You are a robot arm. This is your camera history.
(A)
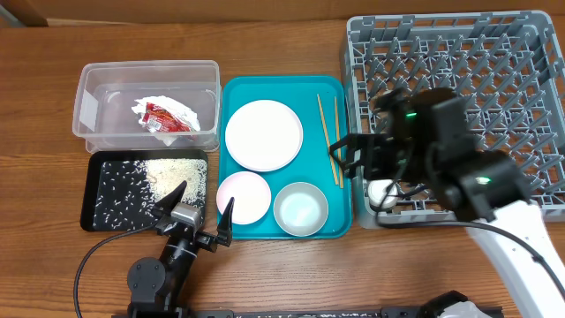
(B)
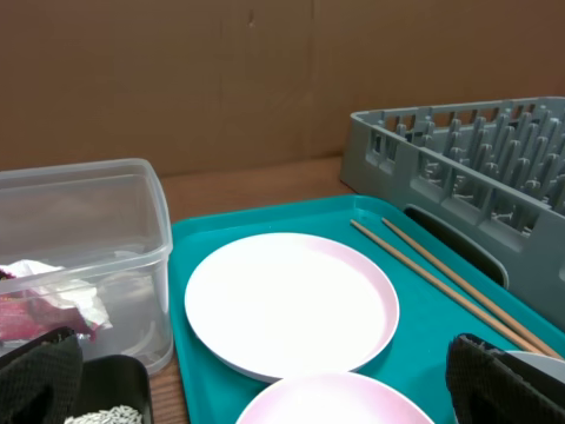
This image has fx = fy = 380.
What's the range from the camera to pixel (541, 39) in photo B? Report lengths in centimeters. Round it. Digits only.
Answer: 77
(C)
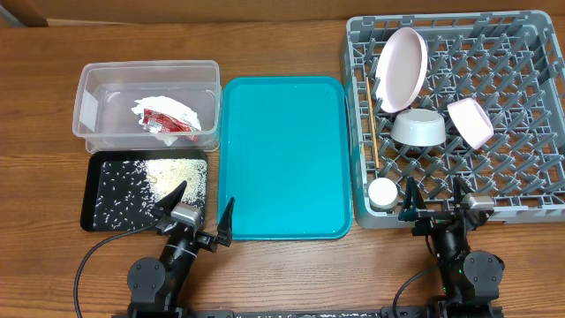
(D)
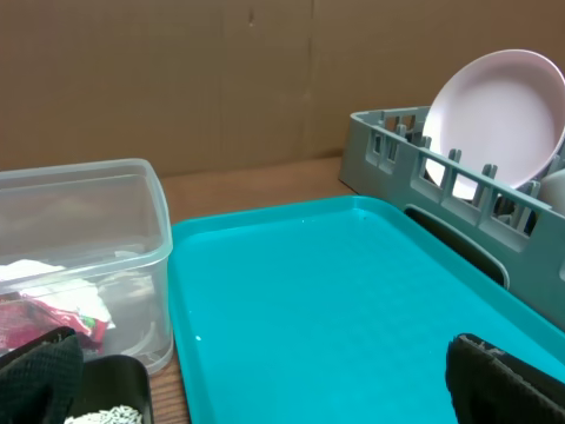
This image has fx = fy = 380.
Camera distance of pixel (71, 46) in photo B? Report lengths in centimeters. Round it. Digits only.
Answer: 48
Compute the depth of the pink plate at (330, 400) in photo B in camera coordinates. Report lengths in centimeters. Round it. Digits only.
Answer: 23
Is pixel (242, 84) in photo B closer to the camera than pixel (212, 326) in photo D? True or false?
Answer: false
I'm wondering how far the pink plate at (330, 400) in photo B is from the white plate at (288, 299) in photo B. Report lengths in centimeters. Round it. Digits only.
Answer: 13
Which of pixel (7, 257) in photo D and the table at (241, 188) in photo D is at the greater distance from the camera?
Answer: table at (241, 188) in photo D
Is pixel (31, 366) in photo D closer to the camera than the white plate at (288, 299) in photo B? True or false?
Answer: true
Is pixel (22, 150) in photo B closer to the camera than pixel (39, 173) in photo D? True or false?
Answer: false
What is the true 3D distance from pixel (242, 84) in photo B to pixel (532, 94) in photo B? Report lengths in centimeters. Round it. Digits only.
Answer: 64
